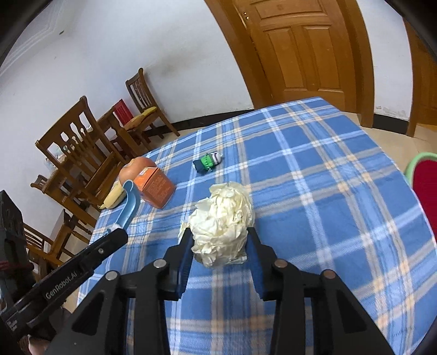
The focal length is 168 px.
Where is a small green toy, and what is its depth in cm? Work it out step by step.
Location: (208, 161)
Edges: (195, 169), (220, 155)
Span in the image = sqrt((220 - 195)^2 + (169 - 155)^2) = 29 px
True span ≈ 4.5 cm
Depth = focal length * true span / span in the image = 168 * 4.5 / 29 = 26.1 cm
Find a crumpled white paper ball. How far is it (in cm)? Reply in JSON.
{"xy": [222, 221], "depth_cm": 11.2}
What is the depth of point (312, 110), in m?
0.26
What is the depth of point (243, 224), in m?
0.12
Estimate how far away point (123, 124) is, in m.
1.87
